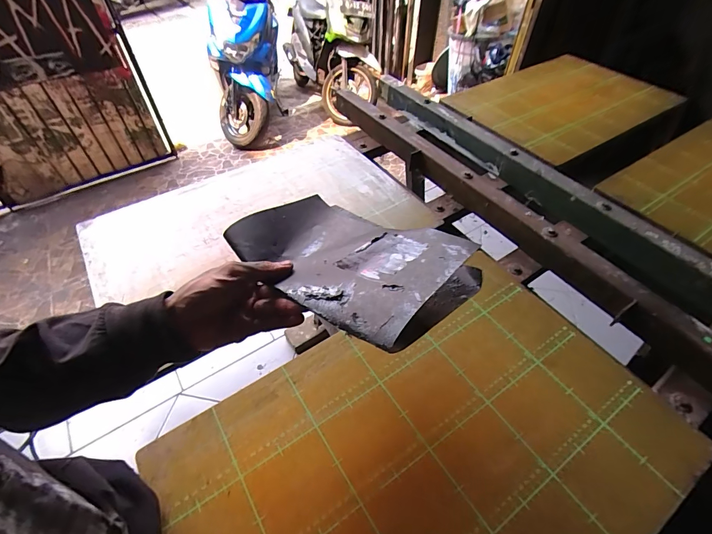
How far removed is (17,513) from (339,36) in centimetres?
266.9

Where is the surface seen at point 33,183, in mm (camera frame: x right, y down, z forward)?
(-1802, -468, 2013)

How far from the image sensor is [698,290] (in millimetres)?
566

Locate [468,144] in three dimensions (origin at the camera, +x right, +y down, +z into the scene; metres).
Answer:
(0.262, -0.286, 0.843)

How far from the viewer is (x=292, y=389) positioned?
1.607 ft

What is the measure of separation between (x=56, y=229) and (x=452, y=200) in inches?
97.38

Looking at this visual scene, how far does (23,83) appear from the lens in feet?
5.674

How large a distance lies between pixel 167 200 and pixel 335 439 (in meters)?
0.583

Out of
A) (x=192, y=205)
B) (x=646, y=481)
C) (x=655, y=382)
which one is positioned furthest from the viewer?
(x=192, y=205)

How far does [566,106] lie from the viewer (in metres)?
0.953

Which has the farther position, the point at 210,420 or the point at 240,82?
the point at 240,82

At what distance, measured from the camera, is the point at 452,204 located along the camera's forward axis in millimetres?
756

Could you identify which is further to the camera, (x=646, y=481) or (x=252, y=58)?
(x=252, y=58)

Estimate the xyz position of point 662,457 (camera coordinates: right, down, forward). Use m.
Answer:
(0.365, 0.228, 0.430)

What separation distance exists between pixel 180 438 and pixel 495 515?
38.1 centimetres

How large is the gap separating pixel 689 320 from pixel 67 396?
2.430 feet

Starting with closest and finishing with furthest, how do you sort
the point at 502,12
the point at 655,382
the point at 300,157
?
the point at 655,382 < the point at 300,157 < the point at 502,12

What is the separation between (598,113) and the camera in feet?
3.056

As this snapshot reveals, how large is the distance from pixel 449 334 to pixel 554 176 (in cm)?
41.1

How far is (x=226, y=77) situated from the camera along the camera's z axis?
2.246 metres

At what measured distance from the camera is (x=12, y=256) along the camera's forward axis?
70.25 inches

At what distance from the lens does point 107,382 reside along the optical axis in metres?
0.325

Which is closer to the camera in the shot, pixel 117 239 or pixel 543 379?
pixel 543 379
